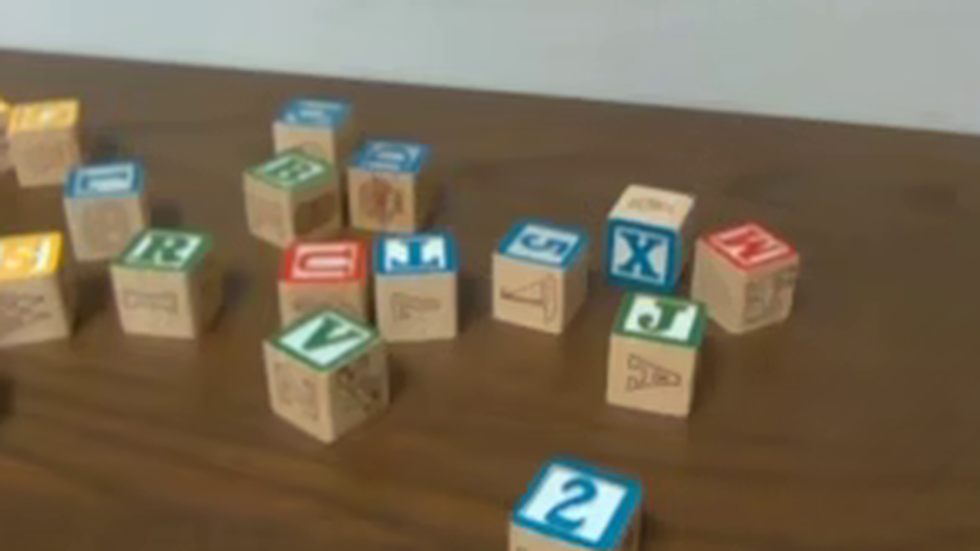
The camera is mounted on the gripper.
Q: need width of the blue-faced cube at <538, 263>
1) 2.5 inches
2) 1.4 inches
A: 2
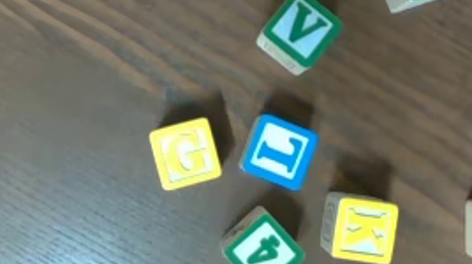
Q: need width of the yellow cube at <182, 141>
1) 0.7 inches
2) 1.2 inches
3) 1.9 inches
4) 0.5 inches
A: 2
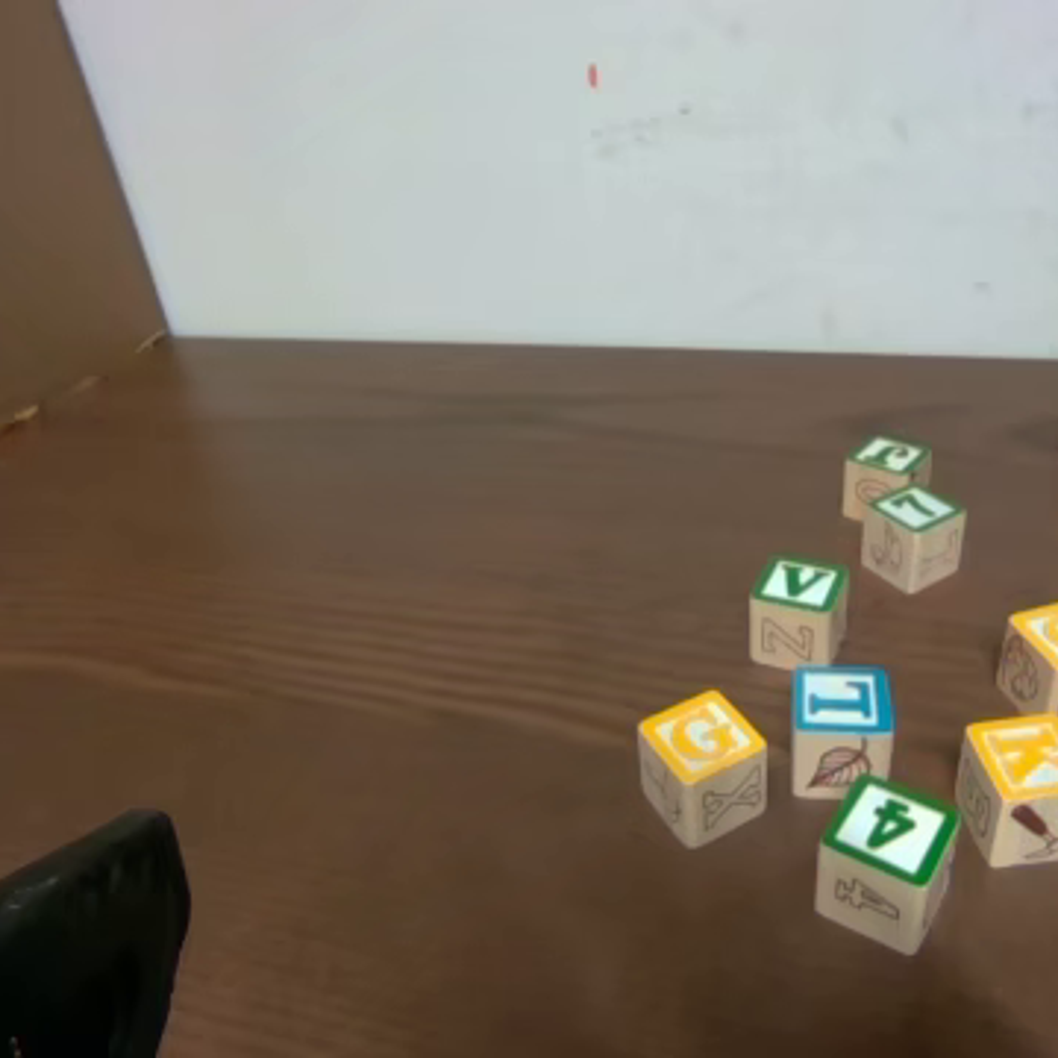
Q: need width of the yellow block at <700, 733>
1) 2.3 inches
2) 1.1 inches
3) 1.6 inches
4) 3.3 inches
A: 2
